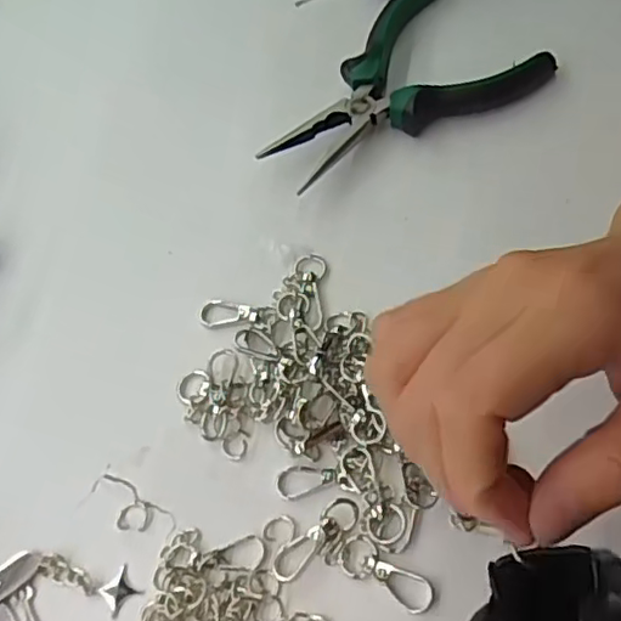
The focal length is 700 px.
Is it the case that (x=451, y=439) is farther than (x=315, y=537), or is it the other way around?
(x=315, y=537)

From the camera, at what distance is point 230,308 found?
33.5 centimetres

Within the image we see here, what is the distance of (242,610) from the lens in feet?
0.905

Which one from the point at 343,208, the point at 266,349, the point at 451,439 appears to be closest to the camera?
the point at 451,439

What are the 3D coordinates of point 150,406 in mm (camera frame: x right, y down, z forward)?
(-70, 42, 326)

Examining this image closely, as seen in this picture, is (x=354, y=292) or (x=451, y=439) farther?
(x=354, y=292)

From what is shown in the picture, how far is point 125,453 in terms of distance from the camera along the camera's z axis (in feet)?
1.040

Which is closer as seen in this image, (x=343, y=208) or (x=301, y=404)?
(x=301, y=404)

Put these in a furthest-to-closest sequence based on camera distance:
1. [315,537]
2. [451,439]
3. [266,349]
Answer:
[266,349] → [315,537] → [451,439]

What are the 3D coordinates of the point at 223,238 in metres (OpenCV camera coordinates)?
(-0.043, -0.037, 0.359)

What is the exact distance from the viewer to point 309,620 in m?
0.274

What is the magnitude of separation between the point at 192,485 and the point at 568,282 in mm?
192

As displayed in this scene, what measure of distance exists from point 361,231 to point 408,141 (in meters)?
0.057

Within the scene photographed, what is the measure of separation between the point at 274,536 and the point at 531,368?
0.159 meters

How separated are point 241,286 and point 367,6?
0.658 ft

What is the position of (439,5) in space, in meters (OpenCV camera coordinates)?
(0.076, -0.181, 0.402)

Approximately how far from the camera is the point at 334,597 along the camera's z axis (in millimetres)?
277

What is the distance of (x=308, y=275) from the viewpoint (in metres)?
0.335

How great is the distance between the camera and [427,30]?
0.404 meters

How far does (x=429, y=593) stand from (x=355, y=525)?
3.8 cm

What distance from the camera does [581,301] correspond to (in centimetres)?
16.9

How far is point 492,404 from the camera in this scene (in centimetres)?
16.8

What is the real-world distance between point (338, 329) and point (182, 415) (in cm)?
7.7
